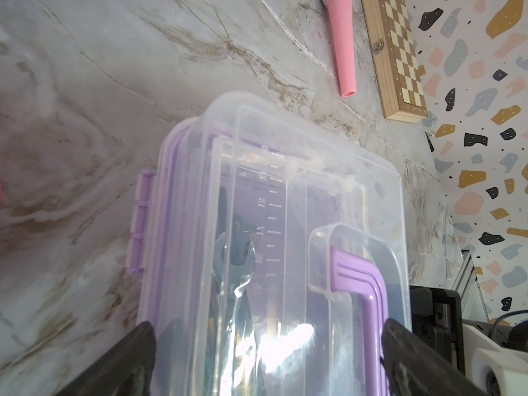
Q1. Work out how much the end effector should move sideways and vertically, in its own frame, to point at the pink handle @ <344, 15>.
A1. 108 mm to the right, 173 mm up

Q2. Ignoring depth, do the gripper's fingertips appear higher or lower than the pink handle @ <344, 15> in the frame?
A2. lower

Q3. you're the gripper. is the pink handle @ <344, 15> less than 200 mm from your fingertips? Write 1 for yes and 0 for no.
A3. 0

